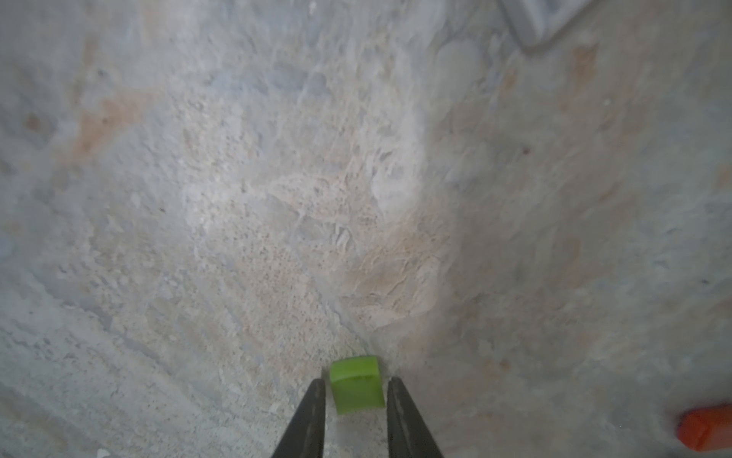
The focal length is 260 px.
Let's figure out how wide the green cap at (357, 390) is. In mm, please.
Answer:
18 millimeters
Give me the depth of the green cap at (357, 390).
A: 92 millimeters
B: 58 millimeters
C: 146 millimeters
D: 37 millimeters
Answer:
A
